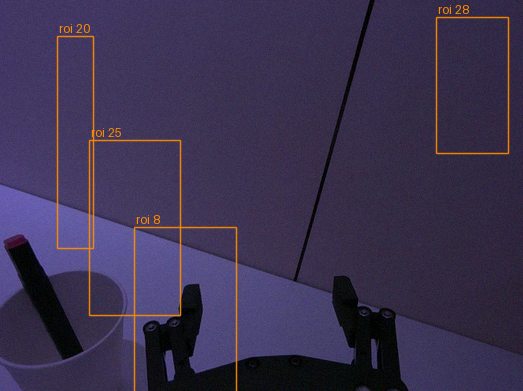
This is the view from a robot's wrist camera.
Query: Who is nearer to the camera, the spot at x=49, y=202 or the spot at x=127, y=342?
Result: the spot at x=127, y=342
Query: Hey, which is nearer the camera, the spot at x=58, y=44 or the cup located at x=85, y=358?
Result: the cup located at x=85, y=358
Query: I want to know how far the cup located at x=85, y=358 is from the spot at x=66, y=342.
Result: 2.4 inches
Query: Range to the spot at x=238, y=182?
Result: 16.5 inches
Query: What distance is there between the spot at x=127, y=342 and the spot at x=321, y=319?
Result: 9.3 inches
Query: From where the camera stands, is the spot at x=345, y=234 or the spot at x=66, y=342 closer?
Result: the spot at x=66, y=342
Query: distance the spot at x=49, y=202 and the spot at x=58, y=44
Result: 10.7 inches
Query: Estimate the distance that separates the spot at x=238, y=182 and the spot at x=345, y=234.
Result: 6.0 inches
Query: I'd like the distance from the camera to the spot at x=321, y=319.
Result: 16.5 inches
